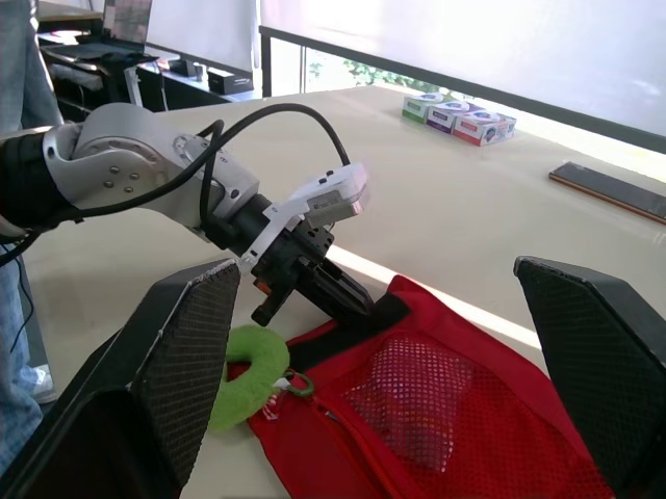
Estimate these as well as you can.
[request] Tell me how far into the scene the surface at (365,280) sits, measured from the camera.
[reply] Looks like 35.5 centimetres.
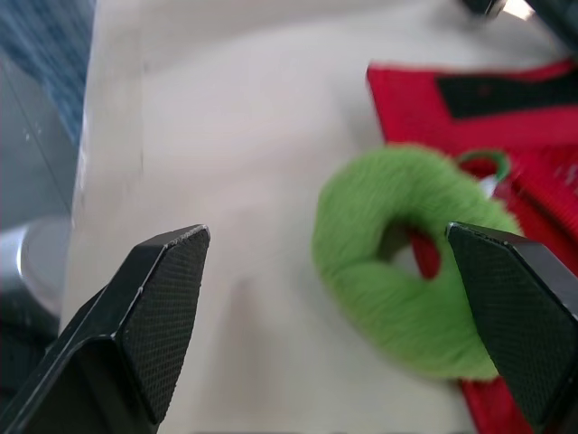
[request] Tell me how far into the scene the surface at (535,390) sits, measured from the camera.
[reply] Looks like 6.5 centimetres.
